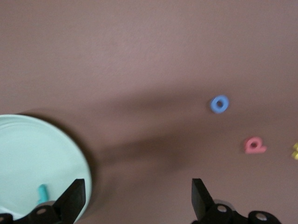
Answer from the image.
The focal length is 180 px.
[request] Give the depth of the green plate at pixel [27, 148] relative to the camera. (Unit: inches) Number only.
[reply] 10.4
[request] What distance separates pixel [241, 129] from the camera? (Unit: inches) Number only.
[reply] 11.0
[request] Please report the distance between the lens and the pinkish-red letter at pixel [254, 146]. (Unit: inches) Number only.
[reply] 11.1
[request] Compare the depth of pixel [112, 52] and pixel [187, 191]. Which is farther?
[reply] pixel [187, 191]
